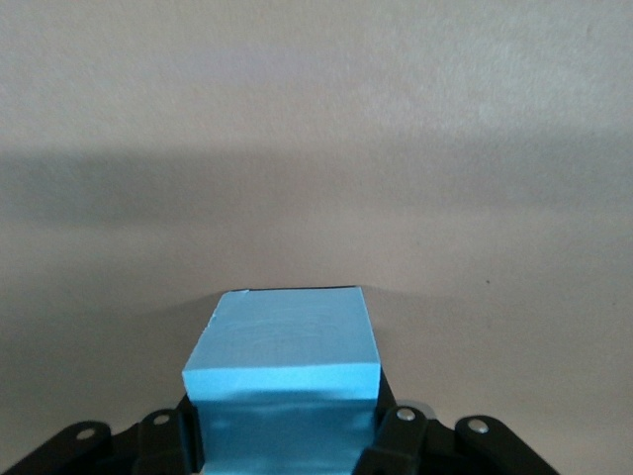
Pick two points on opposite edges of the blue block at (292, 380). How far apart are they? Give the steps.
Real size ≈ 6.1 cm
Opposite edges: (184, 380), (379, 380)
Apparent size = 379 − 184 = 195 px
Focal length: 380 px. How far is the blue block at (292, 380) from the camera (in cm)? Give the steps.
Depth = focal length × real size ÷ apparent size = 380 × 6.1 ÷ 195 = 11.9 cm
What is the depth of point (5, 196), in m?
0.160
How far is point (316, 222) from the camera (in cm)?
16.7
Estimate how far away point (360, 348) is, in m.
0.126
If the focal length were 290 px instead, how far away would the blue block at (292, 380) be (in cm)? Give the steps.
Depth = focal length × real size ÷ apparent size = 290 × 6.1 ÷ 195 = 9.1 cm
